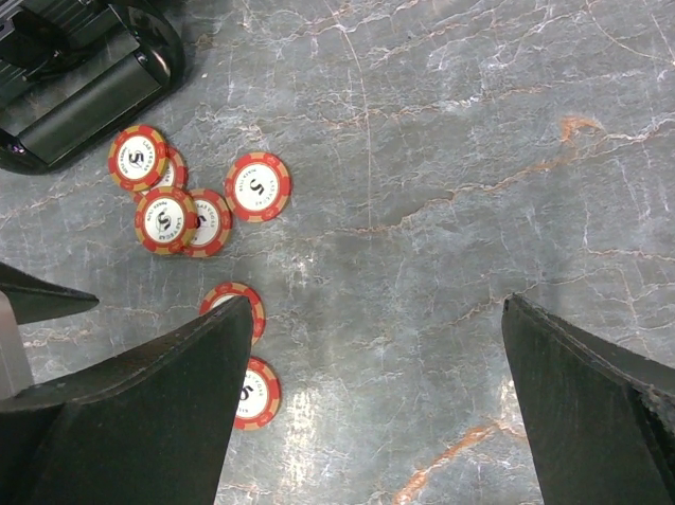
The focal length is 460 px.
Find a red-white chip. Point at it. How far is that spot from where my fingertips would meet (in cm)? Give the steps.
Where the fingertips would meet: pixel (376, 304), depth ≈ 15.0 cm
Red-white chip: pixel (260, 393), depth ≈ 25.1 cm
Forward = object depth - fingertip depth = 25.1 - 15.0 = 10.1 cm
Right of the fingertips ≈ -6.5 cm
Down from the fingertips ≈ 6.0 cm
Total distance = √(forward² + right² + down²) = √(10.1² + (-6.5)² + 6.0²) = 13.4 cm
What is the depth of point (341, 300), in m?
0.247
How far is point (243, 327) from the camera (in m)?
0.138
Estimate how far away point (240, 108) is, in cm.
26.5
